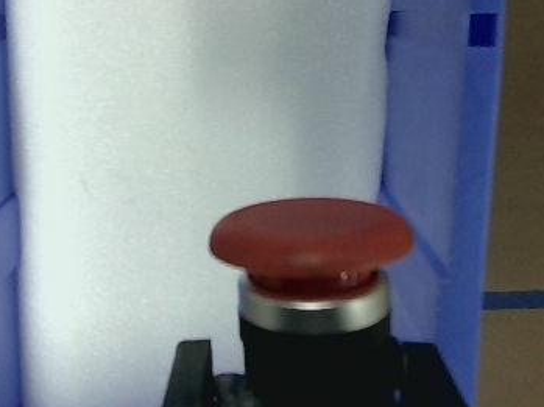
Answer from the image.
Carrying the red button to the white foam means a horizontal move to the left in the frame.
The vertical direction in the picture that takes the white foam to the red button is down.
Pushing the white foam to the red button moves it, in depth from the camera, closer
